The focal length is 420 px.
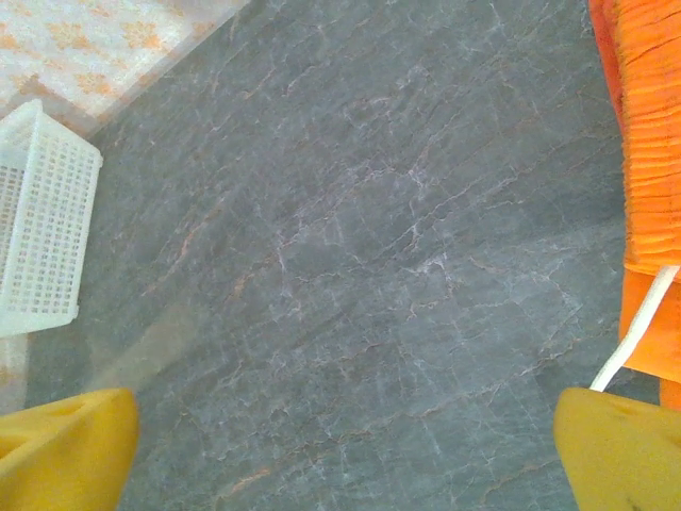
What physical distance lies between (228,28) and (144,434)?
0.49m

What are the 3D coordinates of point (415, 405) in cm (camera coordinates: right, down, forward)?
(4.8, 10.5, 28.4)

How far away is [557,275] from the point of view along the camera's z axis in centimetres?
24.6

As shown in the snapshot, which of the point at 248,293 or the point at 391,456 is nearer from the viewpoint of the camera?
the point at 391,456

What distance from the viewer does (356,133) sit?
358 mm

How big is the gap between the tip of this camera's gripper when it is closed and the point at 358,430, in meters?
0.23

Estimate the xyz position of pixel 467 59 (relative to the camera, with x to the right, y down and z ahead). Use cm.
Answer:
(9.1, -14.3, 30.7)

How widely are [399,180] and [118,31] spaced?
0.49m

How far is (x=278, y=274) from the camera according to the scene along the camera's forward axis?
0.38 m

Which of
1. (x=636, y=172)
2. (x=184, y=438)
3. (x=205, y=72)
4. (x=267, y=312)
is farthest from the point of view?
(x=205, y=72)

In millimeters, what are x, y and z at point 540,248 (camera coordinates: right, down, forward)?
(120, -2, 254)

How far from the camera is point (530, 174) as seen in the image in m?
0.27

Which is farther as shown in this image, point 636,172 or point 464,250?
point 464,250

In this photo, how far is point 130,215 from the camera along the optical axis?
1.885ft

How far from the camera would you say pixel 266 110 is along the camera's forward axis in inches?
17.21

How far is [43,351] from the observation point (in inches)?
26.50

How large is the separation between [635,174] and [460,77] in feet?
0.58

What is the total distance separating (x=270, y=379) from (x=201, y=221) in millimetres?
204

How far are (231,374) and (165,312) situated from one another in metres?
0.14

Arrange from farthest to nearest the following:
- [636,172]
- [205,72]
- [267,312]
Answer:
[205,72] > [267,312] > [636,172]

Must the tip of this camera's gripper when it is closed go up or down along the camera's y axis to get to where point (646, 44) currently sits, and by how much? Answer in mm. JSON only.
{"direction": "up", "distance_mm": 121}

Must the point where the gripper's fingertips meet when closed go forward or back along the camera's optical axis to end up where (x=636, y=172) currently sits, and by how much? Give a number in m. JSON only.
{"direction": "forward", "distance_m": 0.071}

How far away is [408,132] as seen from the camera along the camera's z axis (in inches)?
12.87

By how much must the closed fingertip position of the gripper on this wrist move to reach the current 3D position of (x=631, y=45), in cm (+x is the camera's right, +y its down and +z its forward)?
(12.1, -12.3, 8.2)

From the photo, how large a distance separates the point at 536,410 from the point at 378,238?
0.520 feet

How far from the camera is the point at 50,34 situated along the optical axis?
55.9cm
